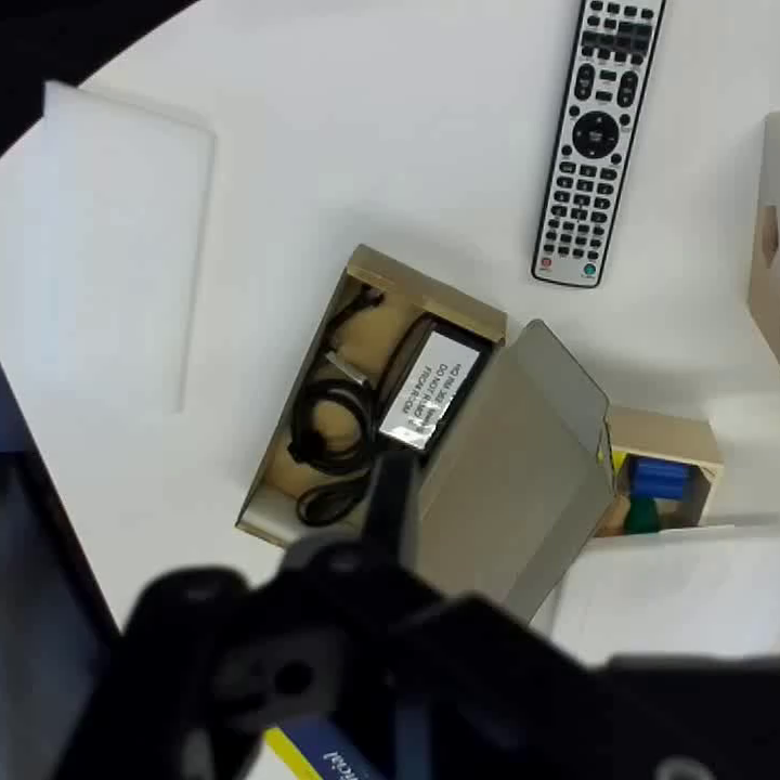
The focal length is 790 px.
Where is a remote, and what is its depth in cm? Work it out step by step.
Position in the image: (616, 39)
Edge pixels: (558, 131), (630, 146)
Size in the image = sqrt((630 - 558)^2 + (146 - 131)^2) = 74 px
Physical size: about 4.8 cm
Distance from the camera = focal length * physical size / size in the image = 790 * 4.8 / 74 = 51.2 cm
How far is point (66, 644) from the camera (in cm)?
96.2
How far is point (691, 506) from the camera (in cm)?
62.7
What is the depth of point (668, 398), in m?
0.625
